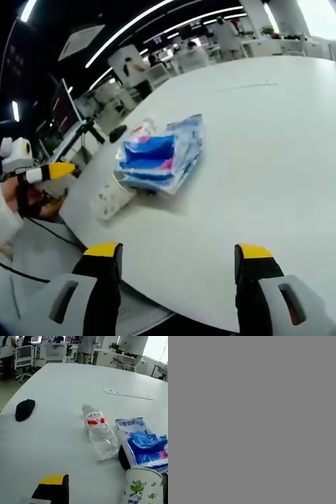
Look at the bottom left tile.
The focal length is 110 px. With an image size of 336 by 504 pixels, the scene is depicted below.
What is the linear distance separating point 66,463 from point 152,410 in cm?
43.4

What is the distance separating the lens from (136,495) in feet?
0.441

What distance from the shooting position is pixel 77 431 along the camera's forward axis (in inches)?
12.44

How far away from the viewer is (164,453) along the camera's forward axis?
225 mm

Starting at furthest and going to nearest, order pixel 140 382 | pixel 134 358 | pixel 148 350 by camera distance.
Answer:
1. pixel 148 350
2. pixel 134 358
3. pixel 140 382

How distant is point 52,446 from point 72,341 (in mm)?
3379

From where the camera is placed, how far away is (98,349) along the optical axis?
2.741m

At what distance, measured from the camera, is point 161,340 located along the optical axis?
253.8cm

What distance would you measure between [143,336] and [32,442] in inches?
215.58

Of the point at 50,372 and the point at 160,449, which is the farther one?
the point at 50,372

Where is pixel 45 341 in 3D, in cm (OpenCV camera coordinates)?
(-142.2, -241.2, 284.2)

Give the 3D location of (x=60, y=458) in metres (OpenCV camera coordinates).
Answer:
(-0.058, 0.085, 0.246)

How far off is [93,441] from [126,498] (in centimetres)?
15.5

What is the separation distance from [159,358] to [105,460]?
4.141 metres

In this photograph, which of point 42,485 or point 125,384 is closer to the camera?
point 42,485

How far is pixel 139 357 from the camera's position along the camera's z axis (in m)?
2.568

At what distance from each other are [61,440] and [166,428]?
0.380m

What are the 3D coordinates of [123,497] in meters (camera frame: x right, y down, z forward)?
(0.057, 0.130, 0.150)

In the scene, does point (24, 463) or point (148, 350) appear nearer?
point (24, 463)

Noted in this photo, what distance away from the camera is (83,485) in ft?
0.651

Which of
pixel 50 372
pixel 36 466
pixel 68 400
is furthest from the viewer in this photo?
pixel 50 372

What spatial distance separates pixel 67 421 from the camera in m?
0.342

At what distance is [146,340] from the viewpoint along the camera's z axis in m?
3.327
